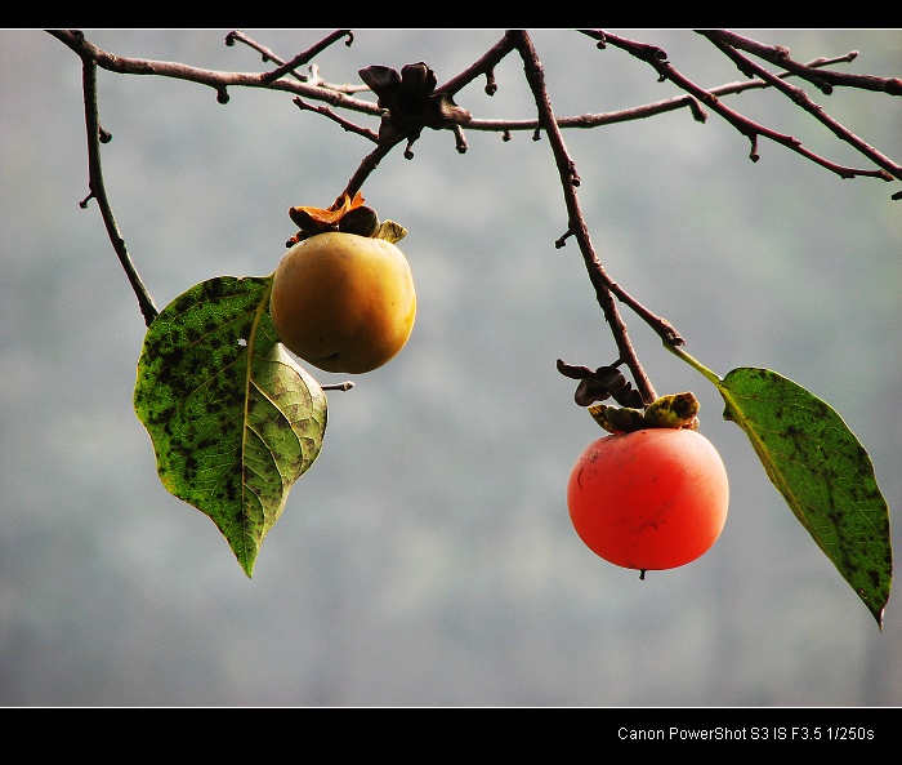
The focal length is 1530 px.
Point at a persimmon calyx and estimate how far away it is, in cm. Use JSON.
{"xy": [343, 221], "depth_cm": 53.2}
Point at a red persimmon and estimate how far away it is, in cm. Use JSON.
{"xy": [648, 497], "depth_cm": 51.8}
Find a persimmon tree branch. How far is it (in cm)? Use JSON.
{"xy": [580, 223], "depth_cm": 49.3}
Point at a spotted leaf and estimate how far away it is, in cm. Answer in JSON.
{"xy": [227, 408], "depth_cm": 56.0}
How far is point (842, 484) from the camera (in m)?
0.516
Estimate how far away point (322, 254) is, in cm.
51.1
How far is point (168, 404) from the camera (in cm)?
55.2
